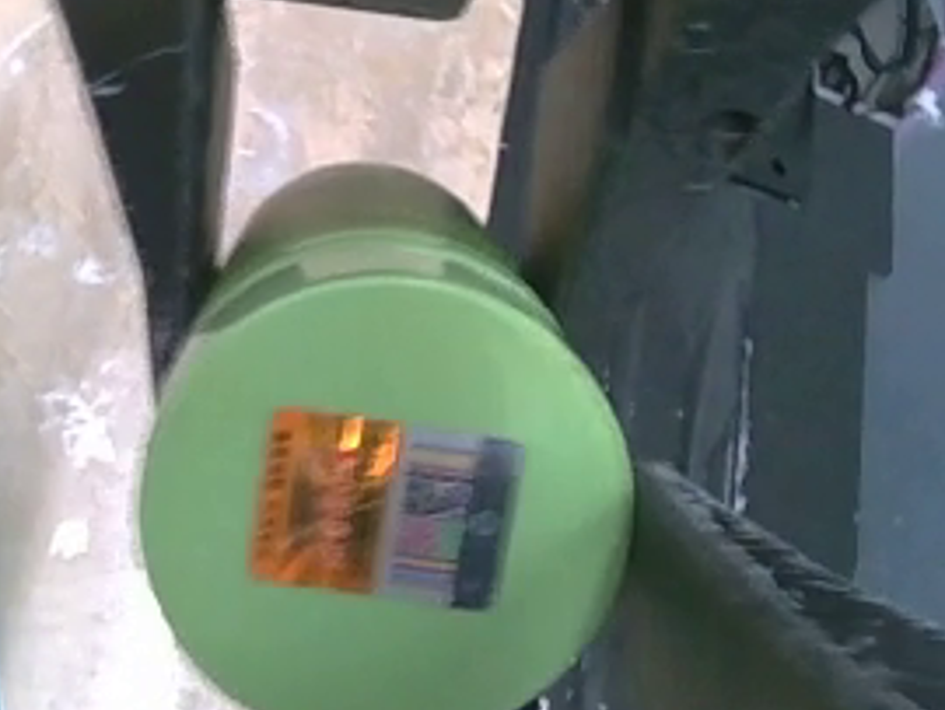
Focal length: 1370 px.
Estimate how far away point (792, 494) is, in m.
0.460
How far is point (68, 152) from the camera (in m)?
0.408
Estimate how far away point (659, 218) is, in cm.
18.3
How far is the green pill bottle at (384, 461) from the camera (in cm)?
13.8
